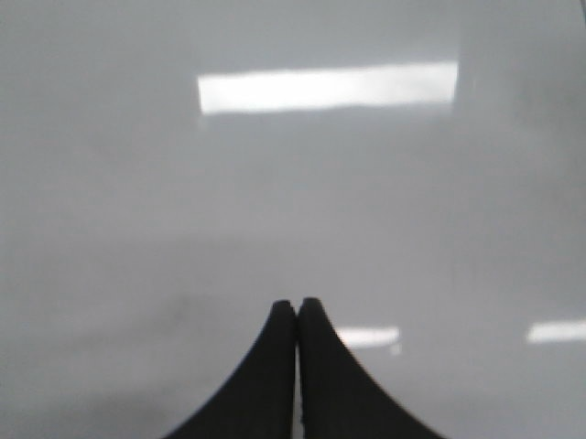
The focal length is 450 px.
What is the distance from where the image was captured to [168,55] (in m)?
0.191

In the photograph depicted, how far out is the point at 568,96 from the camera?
0.187 m

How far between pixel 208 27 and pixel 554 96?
5.83 inches

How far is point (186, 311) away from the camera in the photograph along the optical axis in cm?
17.1

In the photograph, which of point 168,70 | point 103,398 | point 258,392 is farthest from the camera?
point 168,70

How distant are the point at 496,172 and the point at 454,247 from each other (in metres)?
0.035

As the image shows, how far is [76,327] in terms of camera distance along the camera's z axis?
0.558 feet

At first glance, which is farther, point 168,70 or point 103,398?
point 168,70

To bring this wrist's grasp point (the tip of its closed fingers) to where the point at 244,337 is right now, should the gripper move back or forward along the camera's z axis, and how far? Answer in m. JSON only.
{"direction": "forward", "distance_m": 0.052}

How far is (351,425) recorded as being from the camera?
0.063 m

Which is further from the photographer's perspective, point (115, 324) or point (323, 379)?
point (115, 324)

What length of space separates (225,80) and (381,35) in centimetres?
6.9

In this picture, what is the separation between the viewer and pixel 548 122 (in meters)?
0.184

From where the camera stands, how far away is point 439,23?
7.64 inches

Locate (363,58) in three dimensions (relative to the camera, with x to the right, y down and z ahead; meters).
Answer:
(0.028, -0.064, 0.190)

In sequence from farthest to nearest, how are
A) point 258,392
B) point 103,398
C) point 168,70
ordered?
point 168,70 > point 103,398 > point 258,392

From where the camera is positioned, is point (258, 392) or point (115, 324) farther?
point (115, 324)

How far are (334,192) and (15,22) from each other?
0.159 meters

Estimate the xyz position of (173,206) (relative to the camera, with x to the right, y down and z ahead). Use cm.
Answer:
(-4.9, -0.1, 17.8)

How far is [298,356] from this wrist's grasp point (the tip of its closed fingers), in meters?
0.030

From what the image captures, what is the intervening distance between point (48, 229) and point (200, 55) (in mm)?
94

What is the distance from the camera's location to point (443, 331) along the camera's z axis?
168 mm

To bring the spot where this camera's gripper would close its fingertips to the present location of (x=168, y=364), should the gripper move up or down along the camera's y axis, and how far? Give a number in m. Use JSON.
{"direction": "down", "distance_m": 0.026}

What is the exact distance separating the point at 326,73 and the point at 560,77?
9.8 cm

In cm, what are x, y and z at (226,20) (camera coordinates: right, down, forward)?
(-3.0, -8.2, 19.5)

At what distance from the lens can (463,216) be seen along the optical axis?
176 millimetres

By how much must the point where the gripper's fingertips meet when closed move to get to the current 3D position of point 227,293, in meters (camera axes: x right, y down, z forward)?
(-0.027, 0.000, 0.055)
